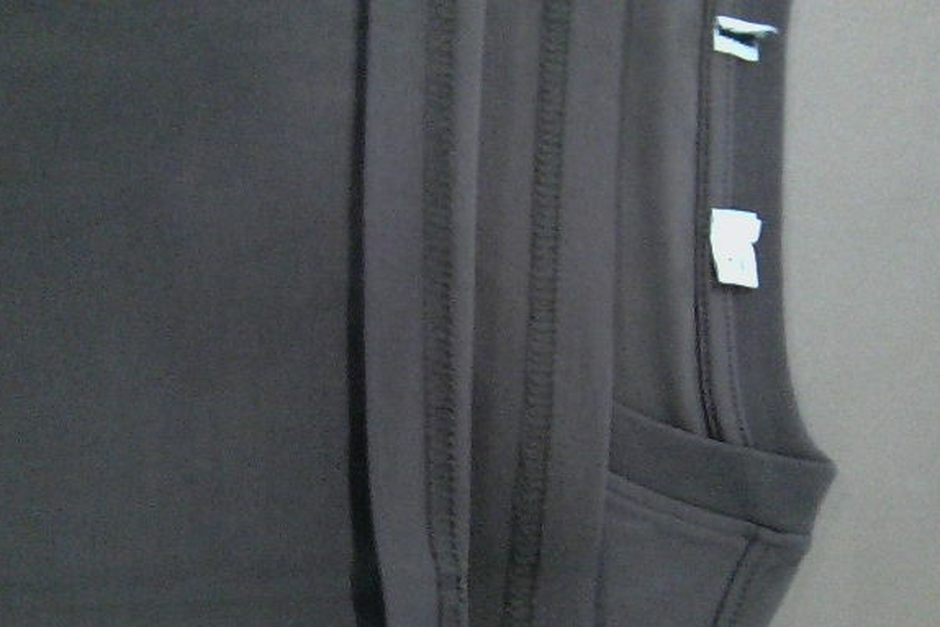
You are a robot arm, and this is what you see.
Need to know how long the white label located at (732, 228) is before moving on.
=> approx. 0.8 in
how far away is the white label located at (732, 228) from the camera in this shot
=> approx. 7.5 in
